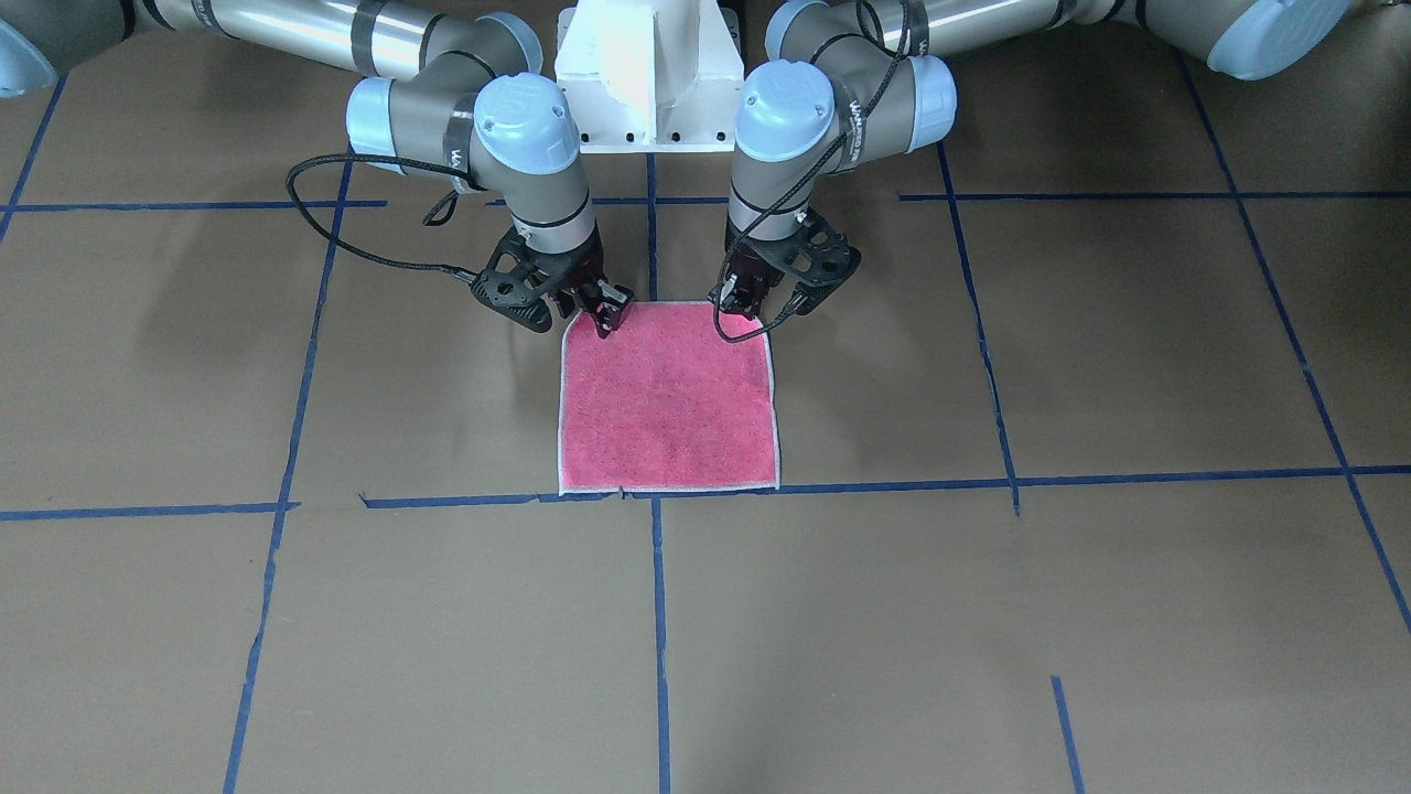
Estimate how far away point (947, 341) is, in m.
0.93
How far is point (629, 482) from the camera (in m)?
0.84
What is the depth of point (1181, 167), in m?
1.07
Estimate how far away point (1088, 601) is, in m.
0.81
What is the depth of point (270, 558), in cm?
78.5
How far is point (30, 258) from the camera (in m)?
0.92
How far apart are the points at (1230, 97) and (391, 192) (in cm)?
119.1
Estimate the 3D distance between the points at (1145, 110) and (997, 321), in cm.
45.4
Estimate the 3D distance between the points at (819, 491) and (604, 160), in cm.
52.5
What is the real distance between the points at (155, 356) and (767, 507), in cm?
72.1
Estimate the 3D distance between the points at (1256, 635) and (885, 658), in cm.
39.3
